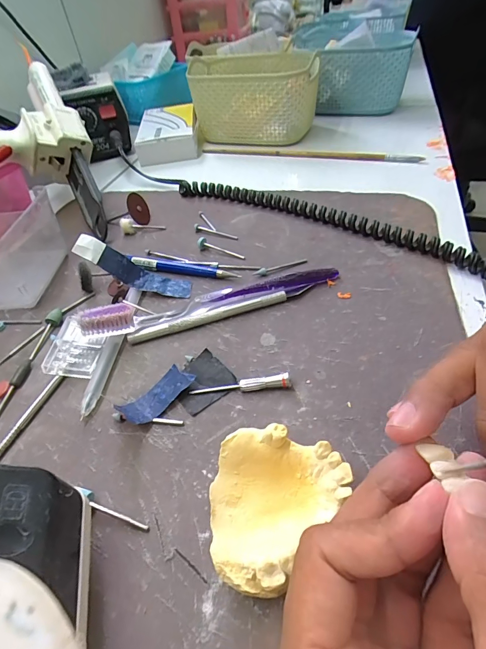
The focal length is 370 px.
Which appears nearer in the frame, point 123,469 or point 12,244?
point 123,469

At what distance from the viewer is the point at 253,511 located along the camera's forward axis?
0.544 feet

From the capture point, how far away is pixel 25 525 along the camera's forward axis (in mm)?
123

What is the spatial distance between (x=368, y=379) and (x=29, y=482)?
173mm

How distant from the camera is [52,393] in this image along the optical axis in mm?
229

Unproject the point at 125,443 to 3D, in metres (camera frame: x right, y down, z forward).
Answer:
(-0.065, 0.065, 0.201)

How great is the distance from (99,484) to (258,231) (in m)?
0.24

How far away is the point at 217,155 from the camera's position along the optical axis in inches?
19.42

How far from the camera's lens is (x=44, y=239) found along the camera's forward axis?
0.31 metres

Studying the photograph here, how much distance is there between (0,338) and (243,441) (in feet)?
0.69

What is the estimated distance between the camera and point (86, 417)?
0.21 metres

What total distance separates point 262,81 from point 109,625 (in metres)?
0.49

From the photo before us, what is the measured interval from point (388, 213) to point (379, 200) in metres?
0.02

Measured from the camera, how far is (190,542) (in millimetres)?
163

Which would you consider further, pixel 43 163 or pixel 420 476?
pixel 43 163

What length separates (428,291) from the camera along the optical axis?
0.26m

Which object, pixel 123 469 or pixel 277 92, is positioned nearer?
pixel 123 469

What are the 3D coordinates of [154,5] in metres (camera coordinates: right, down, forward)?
(-0.199, -0.715, 0.820)

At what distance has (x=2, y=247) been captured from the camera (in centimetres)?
25.6

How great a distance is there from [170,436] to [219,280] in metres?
0.14

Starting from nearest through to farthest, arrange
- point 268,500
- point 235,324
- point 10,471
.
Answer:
point 10,471, point 268,500, point 235,324

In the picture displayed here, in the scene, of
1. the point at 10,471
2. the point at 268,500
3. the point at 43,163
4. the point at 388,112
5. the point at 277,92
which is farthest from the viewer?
the point at 388,112

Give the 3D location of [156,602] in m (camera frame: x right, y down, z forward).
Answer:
(-0.035, 0.113, 0.149)
